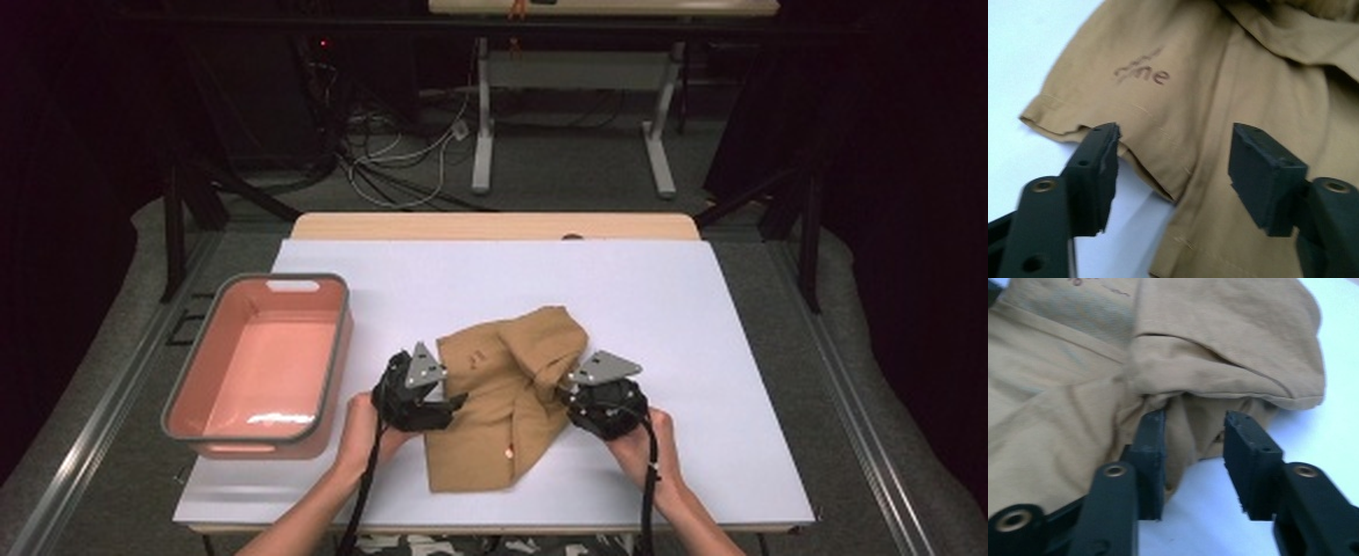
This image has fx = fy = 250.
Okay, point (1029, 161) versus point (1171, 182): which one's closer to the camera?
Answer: point (1171, 182)
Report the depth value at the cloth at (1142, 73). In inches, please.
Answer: about 5.3 inches
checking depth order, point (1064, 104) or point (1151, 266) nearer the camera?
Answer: point (1151, 266)
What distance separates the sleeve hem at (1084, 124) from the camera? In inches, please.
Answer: about 4.8 inches
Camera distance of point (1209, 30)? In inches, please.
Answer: about 6.6 inches
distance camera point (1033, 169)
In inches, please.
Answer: about 5.5 inches
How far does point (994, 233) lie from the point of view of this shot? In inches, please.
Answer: about 2.4 inches
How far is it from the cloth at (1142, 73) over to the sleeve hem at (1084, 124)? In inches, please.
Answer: about 1.6 inches
